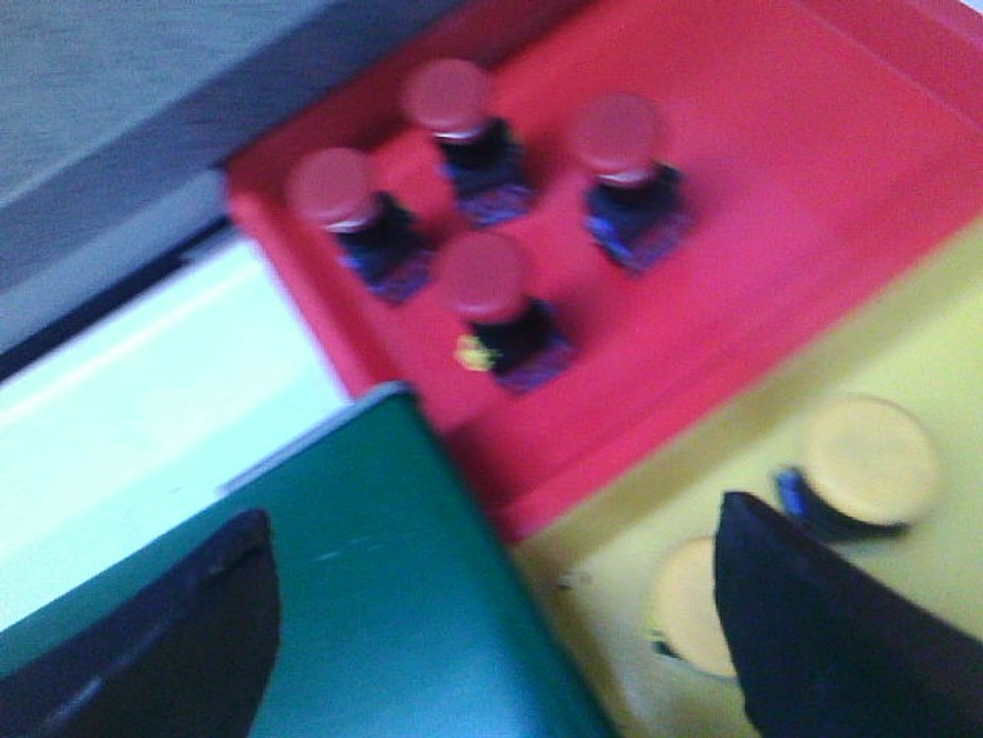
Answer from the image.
Q: For a narrow frame that holds only half the photo, right or left, which half should go in so the part of the red tray seen at (x=827, y=154) is included?
A: right
Q: If the arm must stay on the far side of the red button seen at (x=483, y=269) from the yellow button seen at (x=868, y=454), which side of the red button seen at (x=483, y=269) should it be on, right or left?
A: left
